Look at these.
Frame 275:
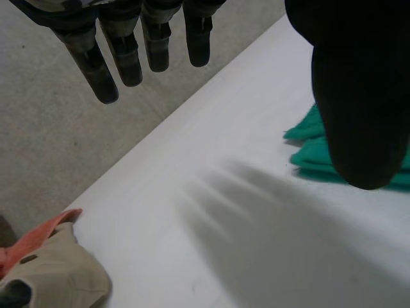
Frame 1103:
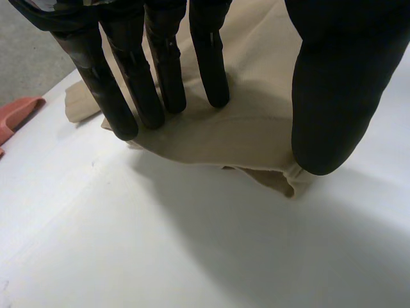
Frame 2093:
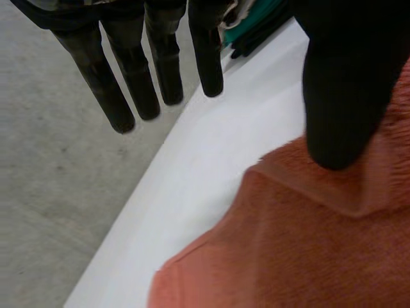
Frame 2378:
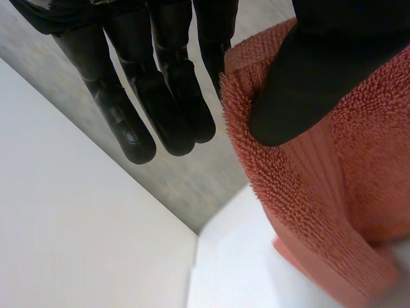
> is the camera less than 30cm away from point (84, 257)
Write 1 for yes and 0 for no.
0
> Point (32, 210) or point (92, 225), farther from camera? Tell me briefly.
It would be point (92, 225).
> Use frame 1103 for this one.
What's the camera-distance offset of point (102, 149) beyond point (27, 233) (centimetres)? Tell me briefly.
Just about 3.9cm.
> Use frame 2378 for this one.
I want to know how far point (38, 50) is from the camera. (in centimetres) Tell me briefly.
I'd estimate 63.2cm.
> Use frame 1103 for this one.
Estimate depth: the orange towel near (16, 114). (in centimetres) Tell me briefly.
The orange towel near (16, 114) sits about 48.6cm away.
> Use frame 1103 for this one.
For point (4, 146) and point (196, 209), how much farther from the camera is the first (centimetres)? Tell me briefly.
Point (4, 146) sits 30.0cm further back.
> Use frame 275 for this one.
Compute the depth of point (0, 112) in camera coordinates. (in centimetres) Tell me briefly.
Maybe 53.9cm.
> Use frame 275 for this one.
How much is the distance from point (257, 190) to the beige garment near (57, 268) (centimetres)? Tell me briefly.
Approximately 19.1cm.
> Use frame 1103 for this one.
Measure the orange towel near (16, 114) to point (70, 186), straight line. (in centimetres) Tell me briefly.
~36.7cm
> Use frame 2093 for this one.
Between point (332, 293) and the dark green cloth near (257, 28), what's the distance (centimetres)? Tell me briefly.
~49.1cm
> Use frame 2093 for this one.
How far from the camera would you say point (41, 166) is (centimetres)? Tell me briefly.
48.1cm.
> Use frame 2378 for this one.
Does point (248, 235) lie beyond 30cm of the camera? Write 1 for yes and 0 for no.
1
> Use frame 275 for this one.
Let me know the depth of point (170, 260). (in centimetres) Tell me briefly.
23.0cm from the camera.
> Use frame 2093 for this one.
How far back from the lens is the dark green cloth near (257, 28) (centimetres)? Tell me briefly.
Approximately 48.8cm.
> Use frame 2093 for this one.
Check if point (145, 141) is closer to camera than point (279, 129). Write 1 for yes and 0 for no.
0
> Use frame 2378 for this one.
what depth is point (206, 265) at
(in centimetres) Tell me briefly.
Close to 51.7cm.
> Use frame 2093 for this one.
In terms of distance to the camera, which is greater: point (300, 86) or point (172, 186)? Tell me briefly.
It's point (172, 186).
